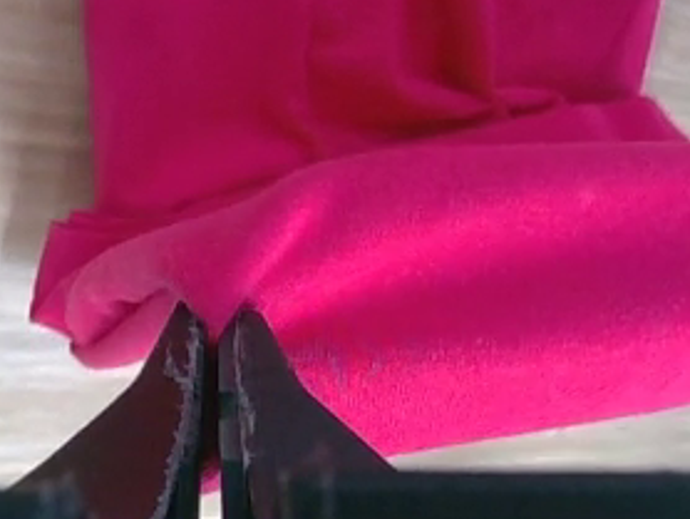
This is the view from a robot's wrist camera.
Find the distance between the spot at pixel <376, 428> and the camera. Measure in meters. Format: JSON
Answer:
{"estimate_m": 0.175}
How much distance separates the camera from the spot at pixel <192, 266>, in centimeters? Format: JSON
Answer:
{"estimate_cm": 14.3}
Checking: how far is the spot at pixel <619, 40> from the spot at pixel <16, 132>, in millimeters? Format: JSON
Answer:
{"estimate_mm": 200}
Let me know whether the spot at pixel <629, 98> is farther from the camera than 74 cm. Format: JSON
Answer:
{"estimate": false}
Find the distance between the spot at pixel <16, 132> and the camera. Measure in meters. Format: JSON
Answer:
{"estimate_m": 0.258}
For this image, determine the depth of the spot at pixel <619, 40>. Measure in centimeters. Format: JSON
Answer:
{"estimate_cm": 33.3}
